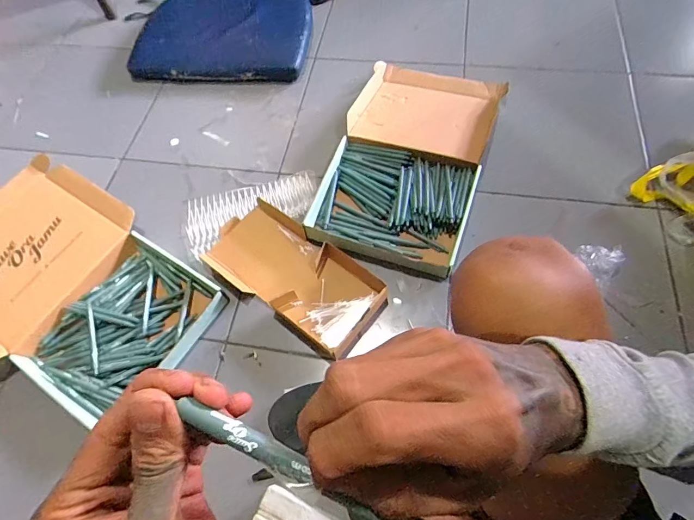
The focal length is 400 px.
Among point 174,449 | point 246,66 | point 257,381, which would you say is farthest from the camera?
point 246,66

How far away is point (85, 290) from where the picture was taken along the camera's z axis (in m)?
0.782

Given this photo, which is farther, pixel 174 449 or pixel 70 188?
pixel 70 188

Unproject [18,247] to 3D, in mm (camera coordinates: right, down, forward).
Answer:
(-647, -24, 794)

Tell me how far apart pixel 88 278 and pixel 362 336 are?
1.790 feet

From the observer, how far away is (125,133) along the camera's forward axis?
39.23 inches

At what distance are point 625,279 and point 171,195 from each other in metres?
0.927

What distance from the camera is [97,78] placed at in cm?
108.8

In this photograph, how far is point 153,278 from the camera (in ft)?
2.595

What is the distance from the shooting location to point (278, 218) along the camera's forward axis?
2.754ft

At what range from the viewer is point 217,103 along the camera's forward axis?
1027mm

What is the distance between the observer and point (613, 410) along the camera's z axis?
0.206 metres

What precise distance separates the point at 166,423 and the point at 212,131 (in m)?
0.937

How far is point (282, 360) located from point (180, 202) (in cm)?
43.1

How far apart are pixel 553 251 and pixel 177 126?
958 mm

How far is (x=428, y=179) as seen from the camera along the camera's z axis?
0.832 metres

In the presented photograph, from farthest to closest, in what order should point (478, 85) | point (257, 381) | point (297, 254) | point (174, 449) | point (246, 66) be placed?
point (246, 66) → point (478, 85) → point (297, 254) → point (257, 381) → point (174, 449)

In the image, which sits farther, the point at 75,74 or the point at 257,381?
the point at 75,74

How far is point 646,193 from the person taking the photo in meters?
0.780

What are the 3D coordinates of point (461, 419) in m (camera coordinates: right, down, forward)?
(0.041, 0.057, 0.144)

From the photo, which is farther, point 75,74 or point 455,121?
point 75,74

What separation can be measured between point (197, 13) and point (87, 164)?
0.508 metres

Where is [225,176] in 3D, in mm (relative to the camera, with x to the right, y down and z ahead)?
(-279, -192, 924)
